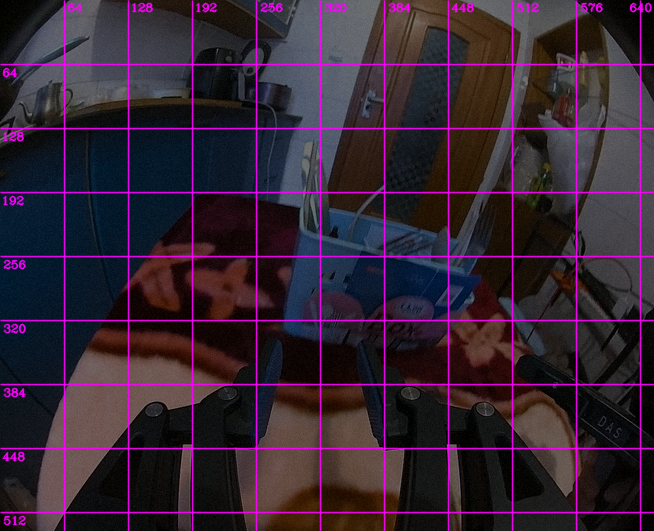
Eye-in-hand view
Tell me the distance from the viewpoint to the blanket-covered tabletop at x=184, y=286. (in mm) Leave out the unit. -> 253
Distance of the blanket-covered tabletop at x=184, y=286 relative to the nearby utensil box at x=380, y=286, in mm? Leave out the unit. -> 208
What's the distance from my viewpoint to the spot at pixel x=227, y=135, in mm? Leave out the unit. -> 770
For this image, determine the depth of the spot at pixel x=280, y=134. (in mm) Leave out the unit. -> 1182
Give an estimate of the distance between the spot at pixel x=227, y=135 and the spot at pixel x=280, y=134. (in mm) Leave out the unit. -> 498
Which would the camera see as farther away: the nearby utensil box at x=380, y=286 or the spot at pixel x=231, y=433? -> nearby utensil box at x=380, y=286
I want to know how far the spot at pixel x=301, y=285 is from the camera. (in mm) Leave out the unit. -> 204
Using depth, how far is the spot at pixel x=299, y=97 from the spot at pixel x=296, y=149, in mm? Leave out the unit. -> 338
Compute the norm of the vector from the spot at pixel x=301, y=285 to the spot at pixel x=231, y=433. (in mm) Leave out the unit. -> 148
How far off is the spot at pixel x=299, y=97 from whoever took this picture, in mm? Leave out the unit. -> 1199
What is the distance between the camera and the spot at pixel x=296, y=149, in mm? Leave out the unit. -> 1382
